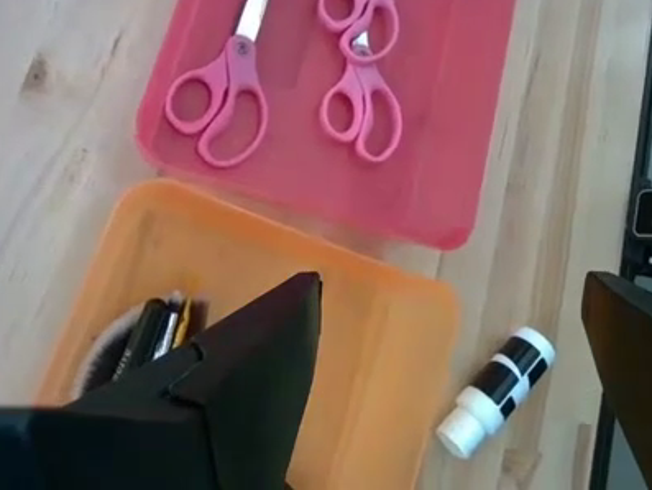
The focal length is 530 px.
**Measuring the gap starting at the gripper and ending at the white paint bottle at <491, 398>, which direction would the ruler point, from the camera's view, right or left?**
right

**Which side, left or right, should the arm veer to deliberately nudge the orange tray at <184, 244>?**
left

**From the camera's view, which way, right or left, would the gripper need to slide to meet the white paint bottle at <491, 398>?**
right

